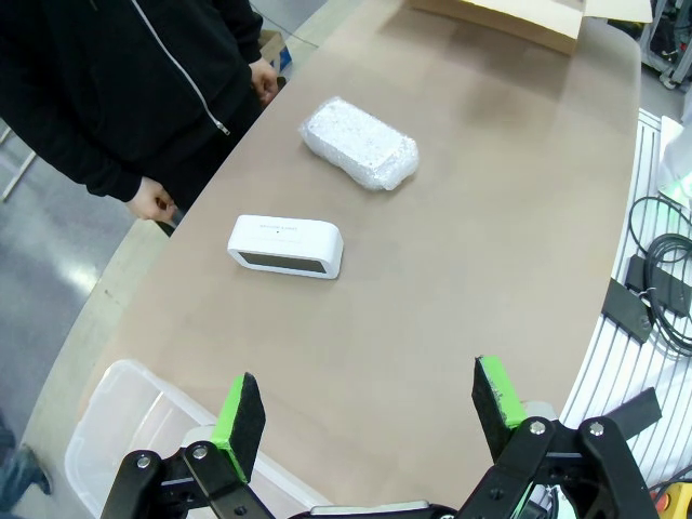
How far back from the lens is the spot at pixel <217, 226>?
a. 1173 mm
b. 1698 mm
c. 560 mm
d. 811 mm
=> c.
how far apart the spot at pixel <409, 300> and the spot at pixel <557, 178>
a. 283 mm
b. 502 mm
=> a.
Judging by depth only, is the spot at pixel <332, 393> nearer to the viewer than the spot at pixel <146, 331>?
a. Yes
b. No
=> a.
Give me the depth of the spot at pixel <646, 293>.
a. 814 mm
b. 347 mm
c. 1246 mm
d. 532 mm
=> d.
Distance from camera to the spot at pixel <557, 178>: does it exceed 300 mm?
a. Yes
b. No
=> a.
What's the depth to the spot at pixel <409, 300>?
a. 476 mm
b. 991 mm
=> a.
